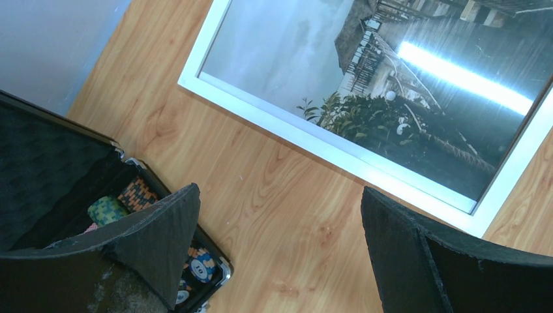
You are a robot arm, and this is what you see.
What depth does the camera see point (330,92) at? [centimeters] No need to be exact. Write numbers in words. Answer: Thirty-eight centimetres.
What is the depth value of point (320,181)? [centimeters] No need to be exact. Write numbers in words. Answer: Thirty-eight centimetres.
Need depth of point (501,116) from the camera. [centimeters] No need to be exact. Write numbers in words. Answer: Thirty-six centimetres.
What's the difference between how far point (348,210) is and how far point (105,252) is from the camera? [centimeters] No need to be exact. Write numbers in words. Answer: Thirty centimetres.
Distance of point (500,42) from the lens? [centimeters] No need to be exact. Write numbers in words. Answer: Thirty-seven centimetres.
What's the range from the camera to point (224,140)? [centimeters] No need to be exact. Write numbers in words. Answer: Forty centimetres.
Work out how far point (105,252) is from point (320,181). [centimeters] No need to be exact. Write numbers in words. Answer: Thirty-two centimetres.
